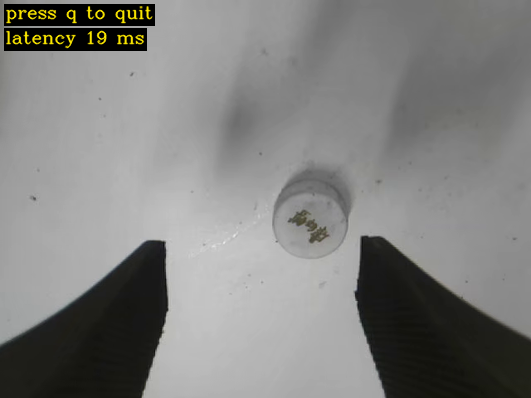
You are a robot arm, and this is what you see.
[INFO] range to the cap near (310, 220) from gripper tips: 3.7 cm.
